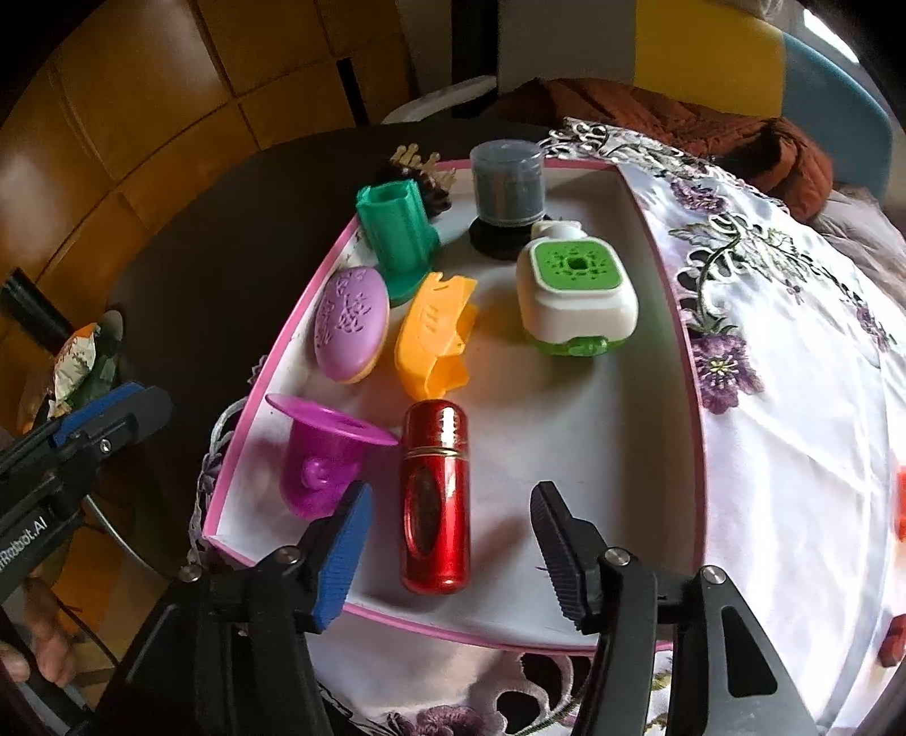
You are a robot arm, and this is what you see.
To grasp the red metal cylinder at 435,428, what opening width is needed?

My estimate is 2.3 cm.

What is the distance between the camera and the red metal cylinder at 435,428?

Depth: 12.2 cm.

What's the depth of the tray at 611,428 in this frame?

About 13.7 cm.

